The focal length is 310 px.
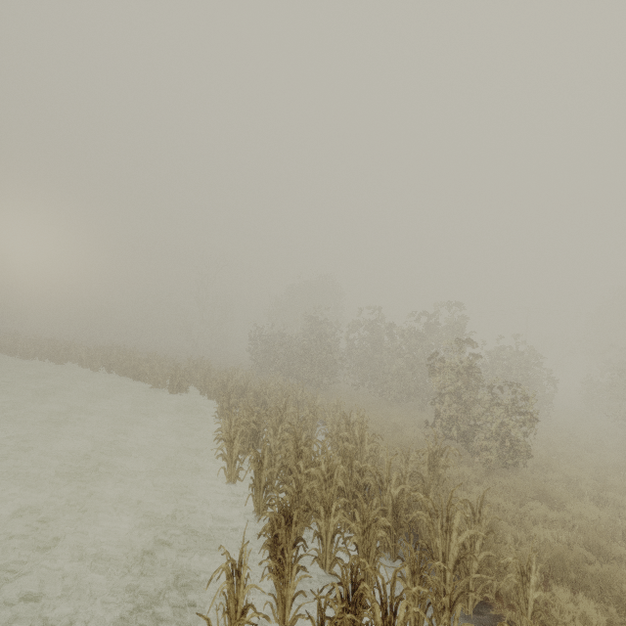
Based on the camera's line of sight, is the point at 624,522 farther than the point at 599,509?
No

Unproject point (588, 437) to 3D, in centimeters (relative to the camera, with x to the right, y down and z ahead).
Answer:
(1399, 634, 1591)

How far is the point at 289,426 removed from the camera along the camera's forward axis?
10336 mm

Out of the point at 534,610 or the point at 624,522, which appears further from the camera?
the point at 624,522

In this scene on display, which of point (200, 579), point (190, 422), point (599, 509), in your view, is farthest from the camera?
point (190, 422)

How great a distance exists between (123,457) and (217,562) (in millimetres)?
6402

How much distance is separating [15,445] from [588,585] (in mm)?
15422

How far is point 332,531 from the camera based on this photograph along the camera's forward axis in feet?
17.7

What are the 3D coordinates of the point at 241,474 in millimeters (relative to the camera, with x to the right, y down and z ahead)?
(-2184, 4917, 9508)

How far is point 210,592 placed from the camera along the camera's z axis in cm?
512

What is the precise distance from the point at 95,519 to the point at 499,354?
66.3 ft

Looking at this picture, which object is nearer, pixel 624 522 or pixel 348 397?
pixel 624 522

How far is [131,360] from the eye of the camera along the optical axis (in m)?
22.1

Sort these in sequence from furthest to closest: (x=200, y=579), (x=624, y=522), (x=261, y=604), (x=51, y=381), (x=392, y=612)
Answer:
1. (x=51, y=381)
2. (x=624, y=522)
3. (x=200, y=579)
4. (x=261, y=604)
5. (x=392, y=612)

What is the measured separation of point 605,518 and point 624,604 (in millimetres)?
3198

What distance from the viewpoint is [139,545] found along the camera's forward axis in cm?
621

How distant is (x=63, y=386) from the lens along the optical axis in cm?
1950

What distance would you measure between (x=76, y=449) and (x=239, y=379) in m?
9.55

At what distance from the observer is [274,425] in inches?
367

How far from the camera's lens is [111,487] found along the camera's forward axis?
27.5ft

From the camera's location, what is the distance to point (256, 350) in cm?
2800

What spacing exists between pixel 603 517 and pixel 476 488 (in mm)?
2652
